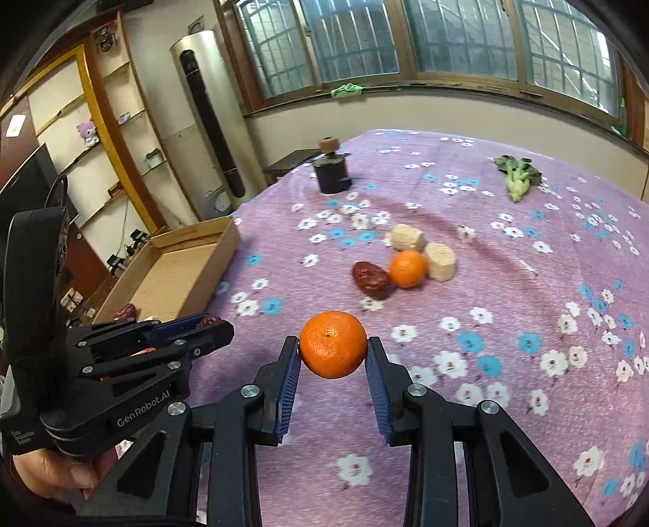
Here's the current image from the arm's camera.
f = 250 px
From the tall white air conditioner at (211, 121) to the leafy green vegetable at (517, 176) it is 1888 mm.
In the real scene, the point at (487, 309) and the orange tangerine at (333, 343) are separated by 163 mm, point to point.
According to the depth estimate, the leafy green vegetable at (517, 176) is 300 mm from the camera.
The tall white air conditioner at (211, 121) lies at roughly 1402 mm from the camera.
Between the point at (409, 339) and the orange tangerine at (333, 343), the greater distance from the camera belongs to the point at (409, 339).
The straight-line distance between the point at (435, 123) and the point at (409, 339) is 1290 mm.
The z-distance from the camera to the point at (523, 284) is 188 mm.
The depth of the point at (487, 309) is 193 mm.
